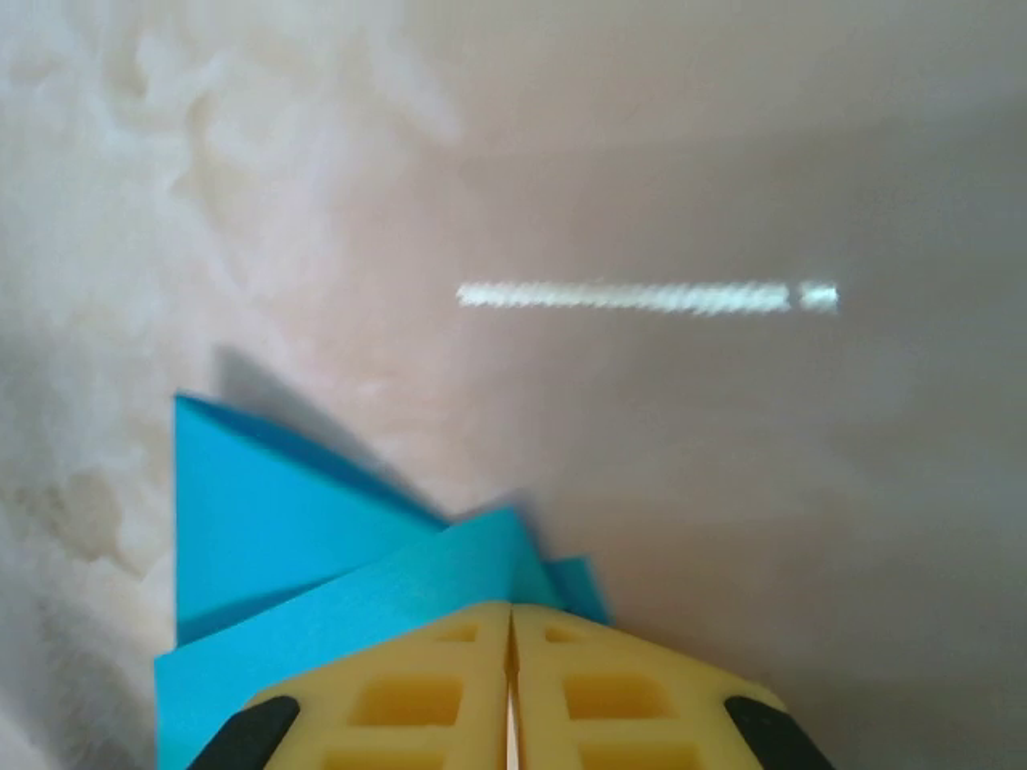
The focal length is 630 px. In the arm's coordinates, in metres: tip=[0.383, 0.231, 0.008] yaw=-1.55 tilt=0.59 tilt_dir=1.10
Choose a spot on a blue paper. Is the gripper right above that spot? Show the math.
Blue paper: at (483, 560)
Going straight down, the gripper lands at: (523, 625)
Offset right in the picture ≈ -0.006 m
Offset up in the picture ≈ 0.010 m
Picture right, in the arm's axes = (cos(yaw), sin(yaw)) = (cos(-1.55), sin(-1.55)) = (0.021, -1.000)
Picture up, in the arm's axes = (-sin(yaw), cos(yaw)) = (1.000, 0.021)
Move = offset right * picture right + offset up * picture up = -0.006 * (0.021, -1.000) + 0.010 * (1.000, 0.021) = (0.010, 0.006) m
Goal = tip + move = (0.383, 0.231) + (0.010, 0.006) = (0.393, 0.237) m
Length of the move = sqrt(0.010^2 + 0.006^2) = 0.012 m
Lined up (within 0.02 m)? 0.012 < 0.02, so yes
